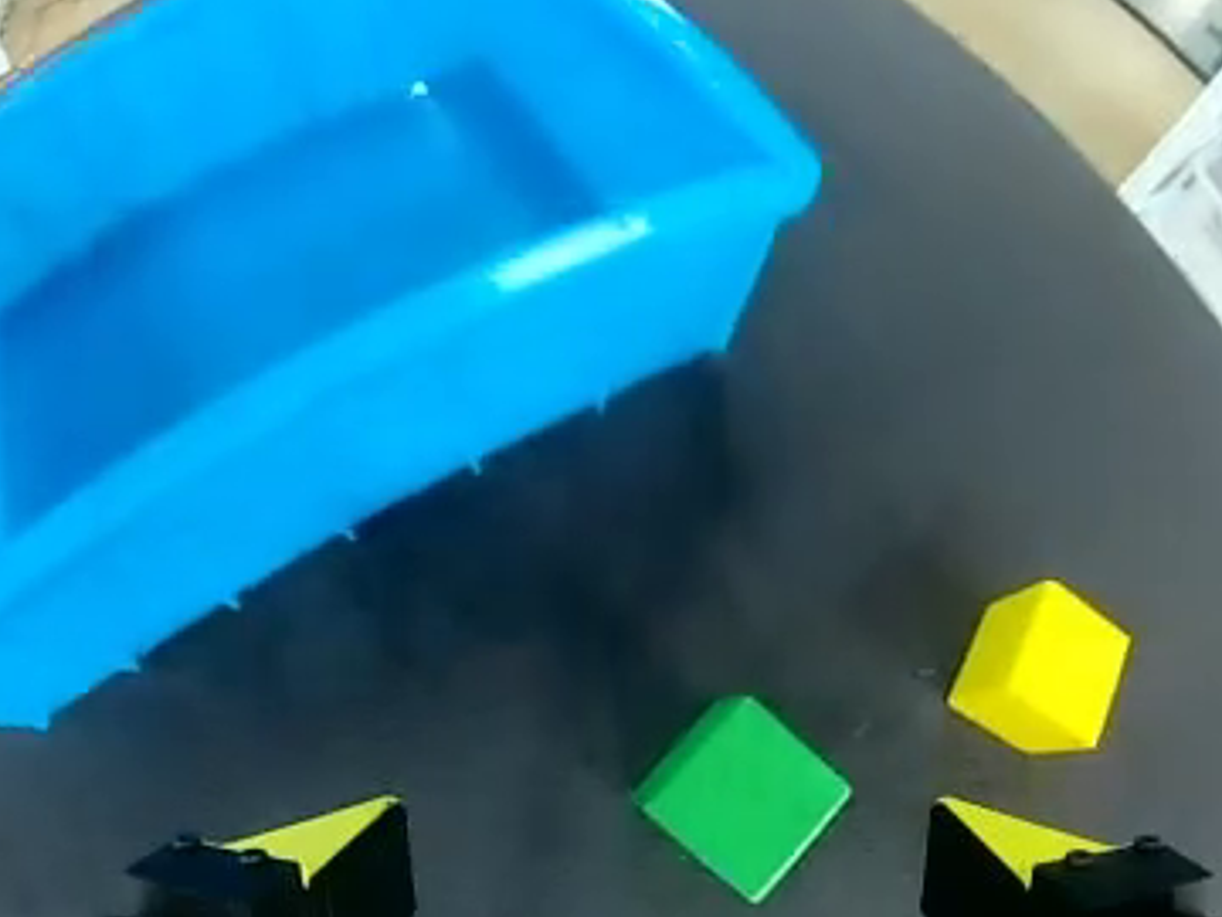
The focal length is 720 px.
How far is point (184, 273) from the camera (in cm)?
16.8
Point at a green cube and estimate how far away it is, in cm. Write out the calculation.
Pixel: (745, 789)
Opposite edges: (690, 854), (795, 738)
Apparent span = √((795 − 690)² + (854 − 738)²) = 156 px
Physical span ≈ 3.0 cm
Distance from the camera = focal length × physical span ÷ apparent span = 720 × 3.0 ÷ 156 = 13.8 cm
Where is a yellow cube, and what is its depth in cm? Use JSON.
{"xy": [1047, 660], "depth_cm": 14.7}
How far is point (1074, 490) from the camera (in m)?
0.189
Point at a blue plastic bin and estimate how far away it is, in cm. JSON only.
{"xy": [405, 185], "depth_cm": 18.6}
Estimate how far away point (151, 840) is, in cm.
12.8
